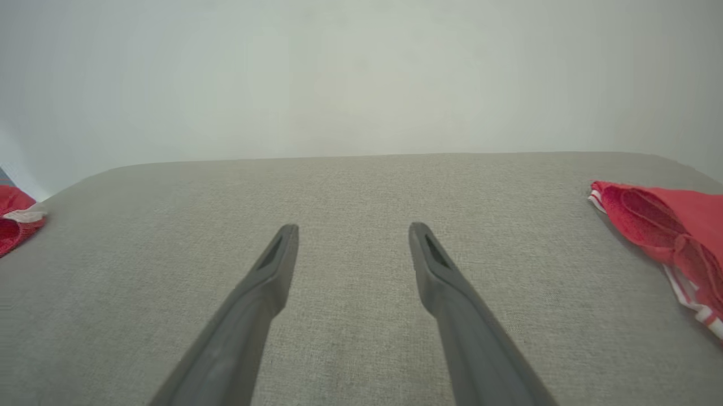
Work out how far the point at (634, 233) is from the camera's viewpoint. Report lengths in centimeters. Approx. 22.4 centimeters
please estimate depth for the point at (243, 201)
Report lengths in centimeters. Approx. 34.2 centimeters
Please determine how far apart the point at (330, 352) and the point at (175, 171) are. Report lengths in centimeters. Approx. 44.3 centimeters
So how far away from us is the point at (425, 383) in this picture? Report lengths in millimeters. Approx. 164 millimeters
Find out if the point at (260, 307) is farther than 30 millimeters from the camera Yes
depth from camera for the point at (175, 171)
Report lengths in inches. Approx. 18.2 inches
